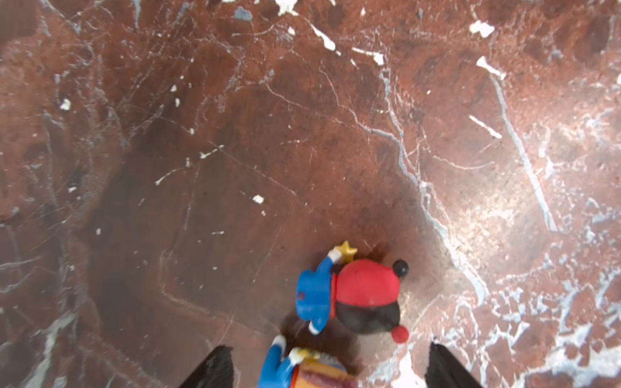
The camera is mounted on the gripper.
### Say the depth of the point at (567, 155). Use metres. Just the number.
0.111

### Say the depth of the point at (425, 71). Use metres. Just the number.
0.119

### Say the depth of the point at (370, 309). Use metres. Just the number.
0.113

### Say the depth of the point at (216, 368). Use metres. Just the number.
0.084

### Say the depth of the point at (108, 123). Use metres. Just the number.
0.159

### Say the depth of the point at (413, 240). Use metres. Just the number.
0.131

